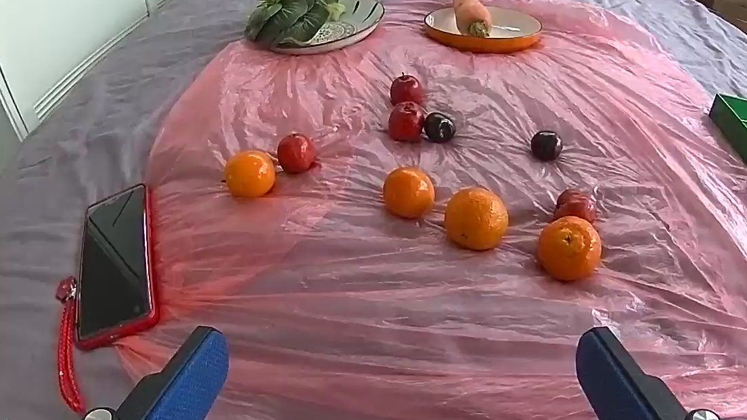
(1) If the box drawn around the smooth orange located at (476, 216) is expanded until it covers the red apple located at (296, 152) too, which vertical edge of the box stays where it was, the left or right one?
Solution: right
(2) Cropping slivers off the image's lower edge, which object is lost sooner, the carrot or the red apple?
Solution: the red apple
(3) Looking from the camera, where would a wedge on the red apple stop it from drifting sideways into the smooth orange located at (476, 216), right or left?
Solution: right
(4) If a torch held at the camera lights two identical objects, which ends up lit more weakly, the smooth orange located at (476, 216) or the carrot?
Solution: the carrot
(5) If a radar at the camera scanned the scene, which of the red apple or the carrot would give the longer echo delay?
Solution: the carrot
